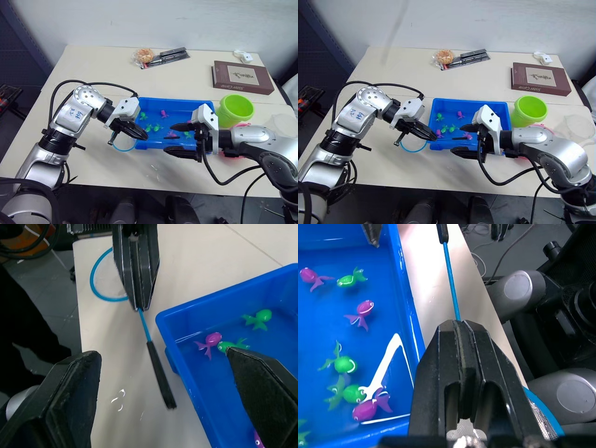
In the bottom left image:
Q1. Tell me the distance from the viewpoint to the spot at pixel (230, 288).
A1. about 22.4 cm

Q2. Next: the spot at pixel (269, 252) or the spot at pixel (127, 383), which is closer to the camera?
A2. the spot at pixel (127, 383)

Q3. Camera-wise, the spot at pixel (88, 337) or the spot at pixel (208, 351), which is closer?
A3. the spot at pixel (208, 351)

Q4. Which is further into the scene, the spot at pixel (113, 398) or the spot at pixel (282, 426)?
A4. the spot at pixel (113, 398)

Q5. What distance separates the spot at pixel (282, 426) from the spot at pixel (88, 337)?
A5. about 31.5 cm

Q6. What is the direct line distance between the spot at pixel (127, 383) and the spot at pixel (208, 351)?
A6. about 12.2 cm

